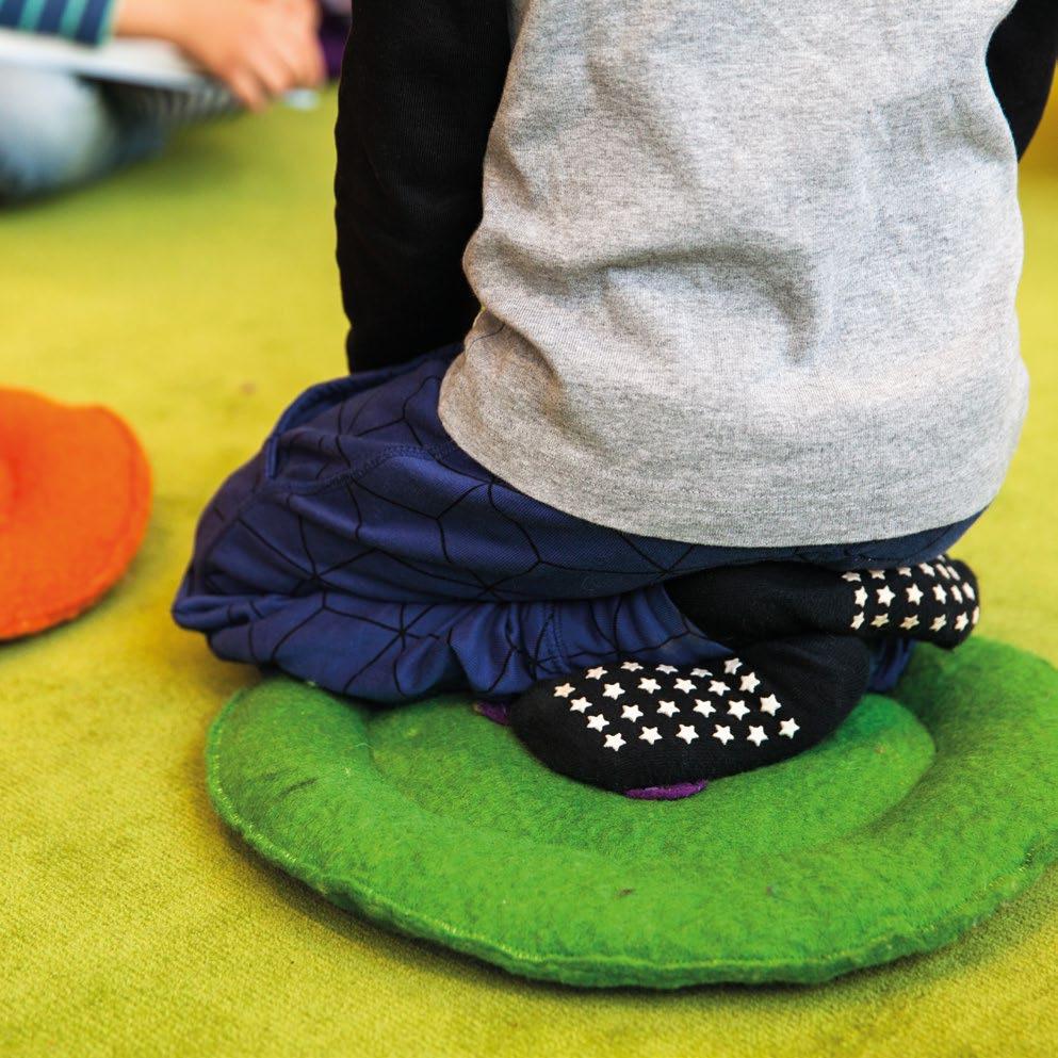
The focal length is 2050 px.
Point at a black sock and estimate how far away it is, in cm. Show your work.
Pixel: (692, 714)
Edge pixels: (522, 739), (864, 682)
Span in pixels = √((864 - 522)² + (739 - 682)²) = 347 px
True span ≈ 14.0 cm
Distance from the camera = focal length × true span / span in pixels = 2050 × 14.0 / 347 = 82.7 cm
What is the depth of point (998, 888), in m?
0.77
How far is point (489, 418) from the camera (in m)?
0.82
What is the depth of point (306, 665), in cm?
88.4
